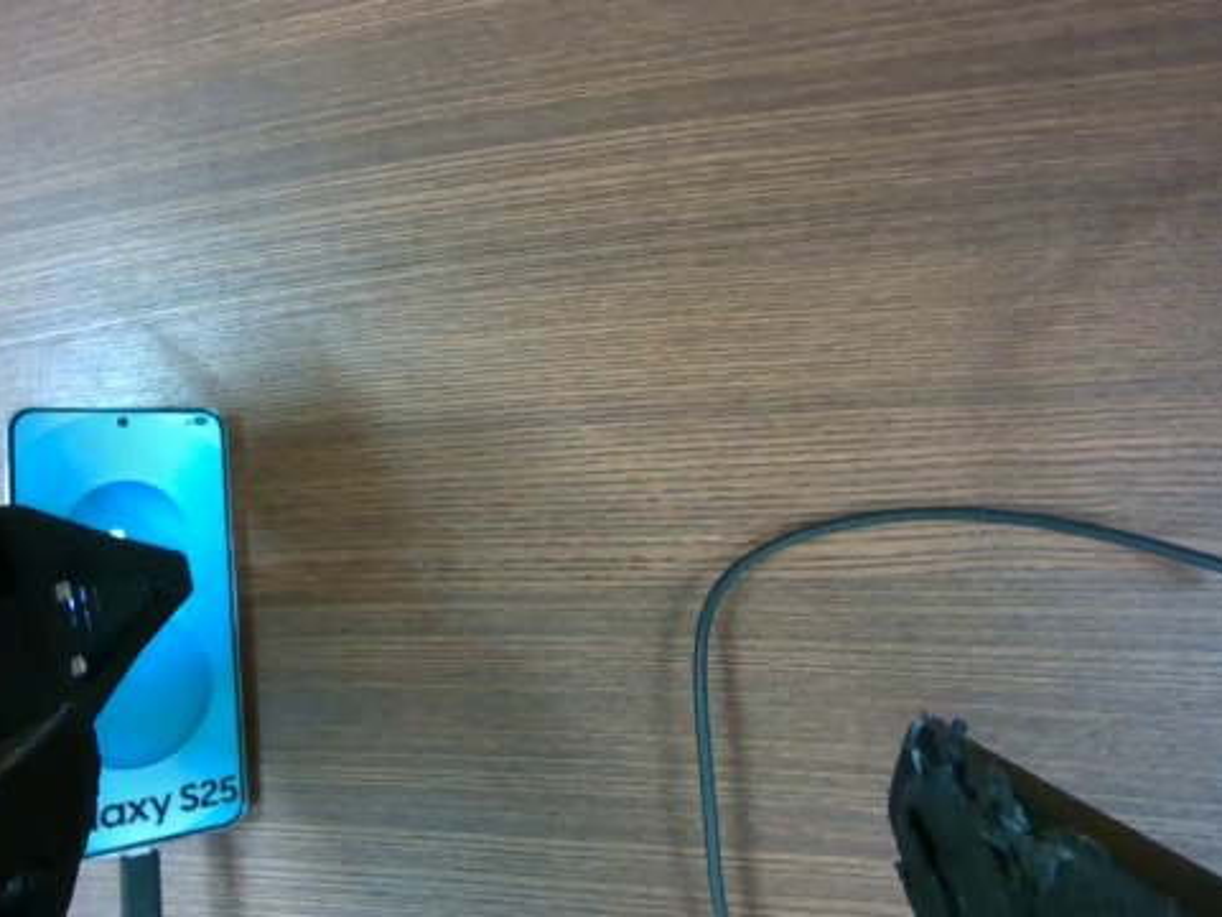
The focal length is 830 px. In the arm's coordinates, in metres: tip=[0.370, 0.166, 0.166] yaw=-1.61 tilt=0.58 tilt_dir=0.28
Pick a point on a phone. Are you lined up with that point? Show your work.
Phone: pixel (115, 469)
Where the gripper would land: (608, 627)
Offset right in the image ~ -0.158 m
Offset up in the image ~ 0.051 m
Image right, in the arm's axes = (cos(yaw), sin(yaw)) = (cos(-1.61), sin(-1.61)) = (-0.039, -0.999)
Image up, in the arm's axes = (-sin(yaw), cos(yaw)) = (0.999, -0.039)
Move = offset right * image right + offset up * image up = -0.158 * (-0.039, -0.999) + 0.051 * (0.999, -0.039) = (0.057, 0.156) m
Goal = tip + move = (0.370, 0.166) + (0.057, 0.156) = (0.427, 0.322) m
Distance to move = sqrt(0.057**2 + 0.156**2) = 0.166 m
Lined up (within 0.02 m)? 0.166 >= 0.02, so no
